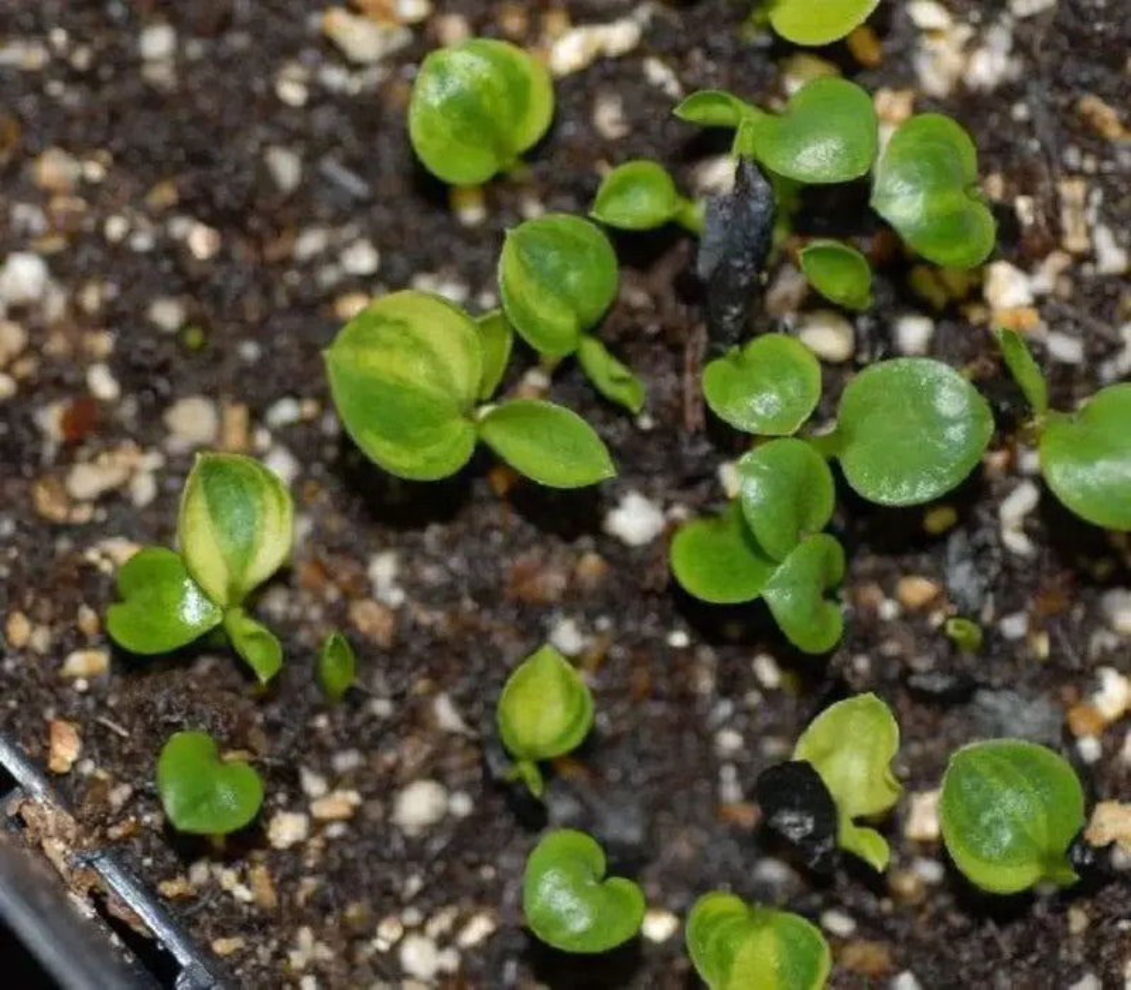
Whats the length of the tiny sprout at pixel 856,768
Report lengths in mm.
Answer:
14 mm
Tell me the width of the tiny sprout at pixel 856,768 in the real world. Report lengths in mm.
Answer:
8 mm
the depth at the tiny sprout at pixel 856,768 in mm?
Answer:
224 mm
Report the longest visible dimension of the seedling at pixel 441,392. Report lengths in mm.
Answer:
25 mm
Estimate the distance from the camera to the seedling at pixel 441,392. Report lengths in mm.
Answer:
220 mm
